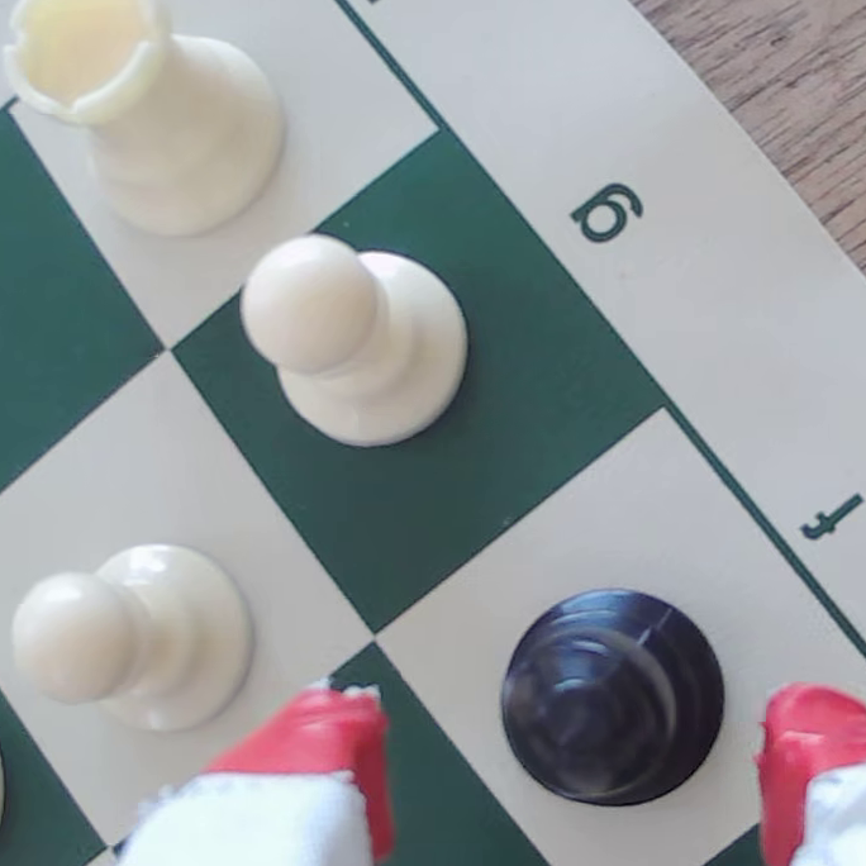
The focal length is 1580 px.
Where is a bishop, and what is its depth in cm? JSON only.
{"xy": [614, 698], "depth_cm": 13.7}
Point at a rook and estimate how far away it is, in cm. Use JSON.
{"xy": [137, 93], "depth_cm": 13.2}
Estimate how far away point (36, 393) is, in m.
0.160
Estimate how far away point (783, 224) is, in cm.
15.7
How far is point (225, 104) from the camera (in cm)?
15.0
